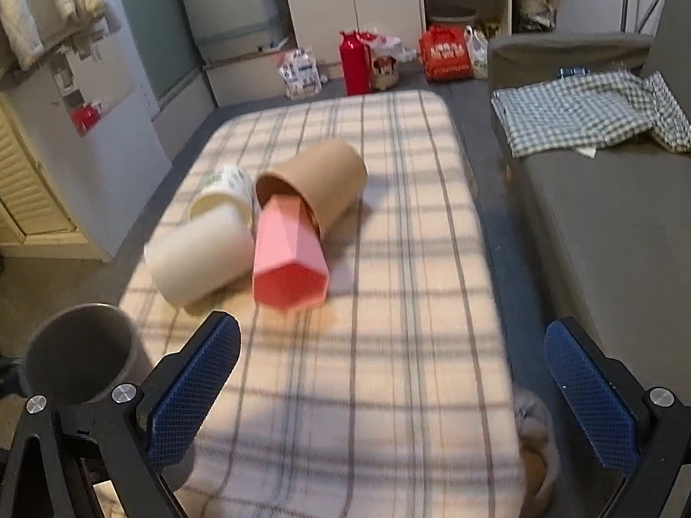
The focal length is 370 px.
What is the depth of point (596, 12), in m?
1.329
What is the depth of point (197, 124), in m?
1.801
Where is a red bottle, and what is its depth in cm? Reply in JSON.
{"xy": [352, 51], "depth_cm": 155.5}
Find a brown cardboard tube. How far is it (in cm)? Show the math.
Position in the image: (326, 174)
Edge pixels: (288, 161), (345, 210)
Size in the image = sqrt((345 - 288)^2 + (210 - 161)^2) = 75 px
Physical size: about 7.3 cm
Distance from the camera = focal length * physical size / size in the image = 370 * 7.3 / 75 = 36.0 cm
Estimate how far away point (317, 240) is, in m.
0.316
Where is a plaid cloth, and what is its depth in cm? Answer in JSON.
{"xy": [600, 107], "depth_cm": 79.1}
